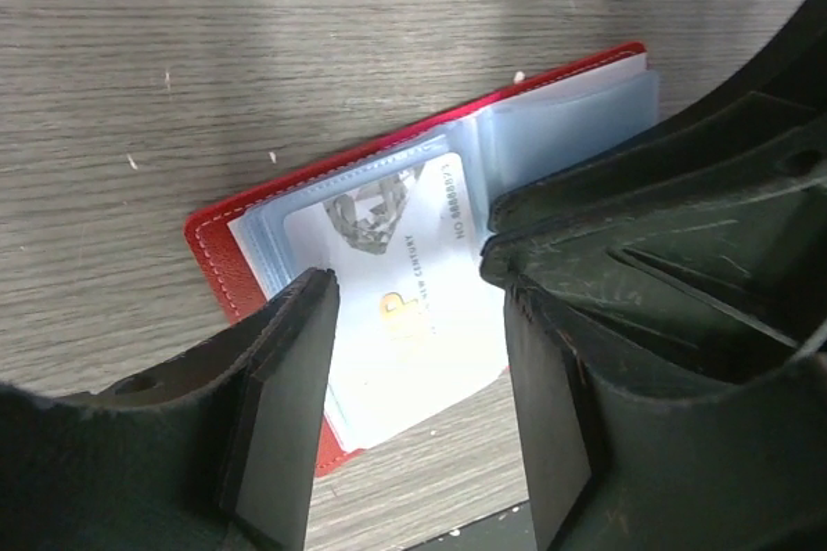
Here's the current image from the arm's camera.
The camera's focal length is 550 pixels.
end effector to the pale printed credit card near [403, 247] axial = 2 cm
